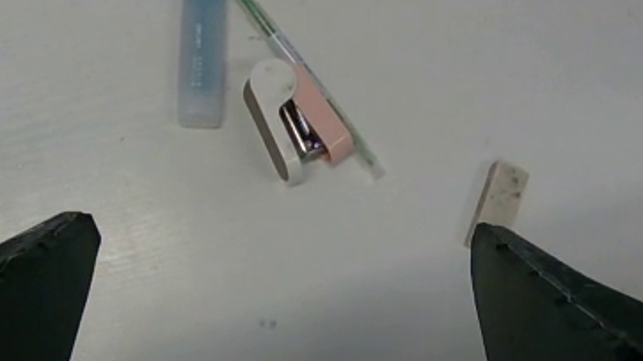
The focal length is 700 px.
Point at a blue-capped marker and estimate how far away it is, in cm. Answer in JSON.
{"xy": [199, 32], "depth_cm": 38.3}
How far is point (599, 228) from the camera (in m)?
0.420
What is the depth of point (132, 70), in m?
0.385
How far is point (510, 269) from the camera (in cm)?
11.9
